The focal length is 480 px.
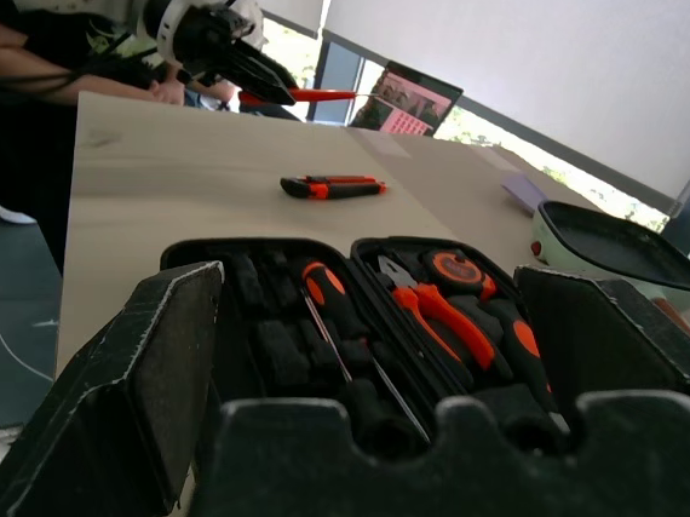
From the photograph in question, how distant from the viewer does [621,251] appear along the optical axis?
1.867ft

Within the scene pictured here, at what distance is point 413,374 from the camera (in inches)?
11.67

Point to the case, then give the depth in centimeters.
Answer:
(357,327), 31.7 centimeters

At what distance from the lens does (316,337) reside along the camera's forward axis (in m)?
0.306

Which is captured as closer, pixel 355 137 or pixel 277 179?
pixel 277 179

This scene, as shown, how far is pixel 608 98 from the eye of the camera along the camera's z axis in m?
0.962

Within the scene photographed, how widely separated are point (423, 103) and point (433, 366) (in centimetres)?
100.6

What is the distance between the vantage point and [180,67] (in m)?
0.386

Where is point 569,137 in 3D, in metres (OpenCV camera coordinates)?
(0.481, -0.260, 1.029)

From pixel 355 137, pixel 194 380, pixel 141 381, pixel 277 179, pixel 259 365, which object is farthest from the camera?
pixel 355 137

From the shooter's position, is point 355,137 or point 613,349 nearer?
point 613,349

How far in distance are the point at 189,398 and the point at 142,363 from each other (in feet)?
0.062

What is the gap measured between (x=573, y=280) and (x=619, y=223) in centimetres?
62.4

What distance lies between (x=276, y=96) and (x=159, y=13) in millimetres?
109

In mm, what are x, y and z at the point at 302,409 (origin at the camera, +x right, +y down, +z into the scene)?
(-5, 16, 51)

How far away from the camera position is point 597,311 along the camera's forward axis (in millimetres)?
73

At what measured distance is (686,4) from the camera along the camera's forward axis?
0.843m

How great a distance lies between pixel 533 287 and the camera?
0.321 feet
